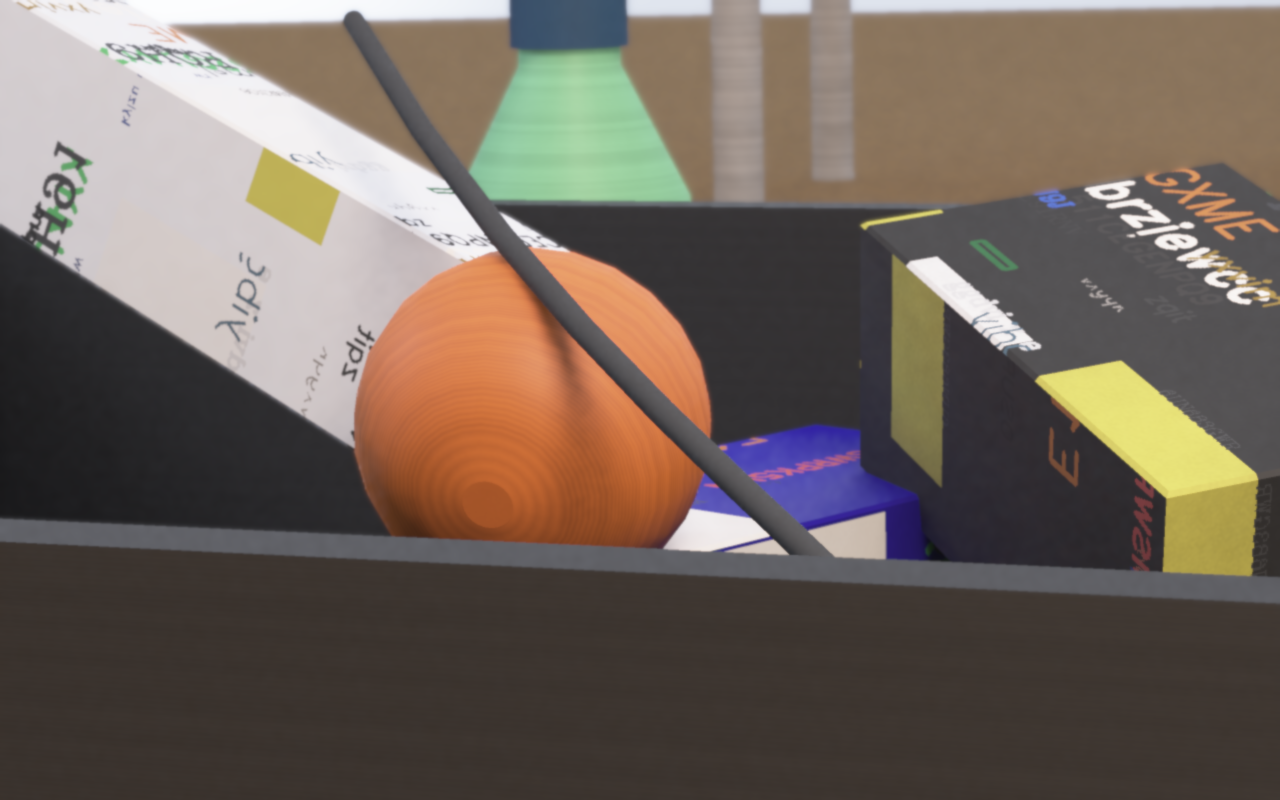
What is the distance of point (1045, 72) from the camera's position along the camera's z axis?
329.1cm

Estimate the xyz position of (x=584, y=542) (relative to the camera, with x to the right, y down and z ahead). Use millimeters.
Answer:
(-9, 24, 524)

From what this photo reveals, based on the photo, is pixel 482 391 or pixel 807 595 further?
pixel 482 391

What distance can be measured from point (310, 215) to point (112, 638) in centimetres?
24.7

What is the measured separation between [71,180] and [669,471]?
0.174 metres

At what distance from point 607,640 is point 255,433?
0.452m

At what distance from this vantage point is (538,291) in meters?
0.518

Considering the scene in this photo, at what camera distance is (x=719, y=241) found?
0.740 meters

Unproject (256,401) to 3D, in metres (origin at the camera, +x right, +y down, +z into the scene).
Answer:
(-0.096, 0.000, 0.785)

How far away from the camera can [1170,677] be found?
1.066 ft

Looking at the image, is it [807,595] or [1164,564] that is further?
[1164,564]

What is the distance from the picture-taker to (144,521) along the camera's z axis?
80.0 cm

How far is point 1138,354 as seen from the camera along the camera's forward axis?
1.785 ft

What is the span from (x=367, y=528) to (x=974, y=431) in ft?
0.825

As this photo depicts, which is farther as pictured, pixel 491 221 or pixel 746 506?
pixel 491 221

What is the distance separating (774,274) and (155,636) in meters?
0.389

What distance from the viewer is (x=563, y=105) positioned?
0.776m

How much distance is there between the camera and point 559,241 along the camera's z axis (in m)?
0.753

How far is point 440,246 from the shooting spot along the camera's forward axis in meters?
0.586

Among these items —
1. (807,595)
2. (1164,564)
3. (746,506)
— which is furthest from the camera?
(1164,564)

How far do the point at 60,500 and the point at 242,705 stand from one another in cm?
45.9

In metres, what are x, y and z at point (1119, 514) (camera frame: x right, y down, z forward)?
(0.079, 0.019, 0.515)

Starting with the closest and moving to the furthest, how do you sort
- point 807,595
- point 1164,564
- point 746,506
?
point 807,595 < point 746,506 < point 1164,564
